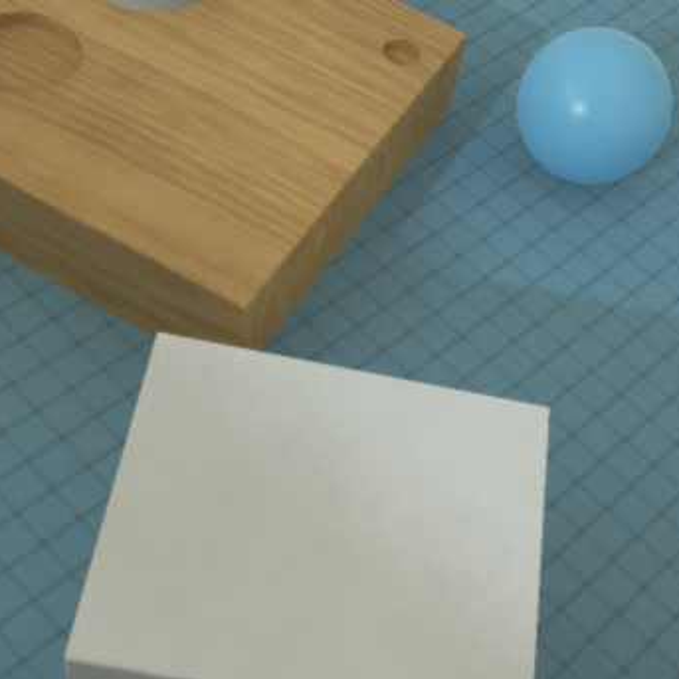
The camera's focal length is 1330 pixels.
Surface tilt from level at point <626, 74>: 23°
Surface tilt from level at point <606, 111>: 51°
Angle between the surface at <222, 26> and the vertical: 90°
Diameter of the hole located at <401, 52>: 1 cm
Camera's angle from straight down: 37°
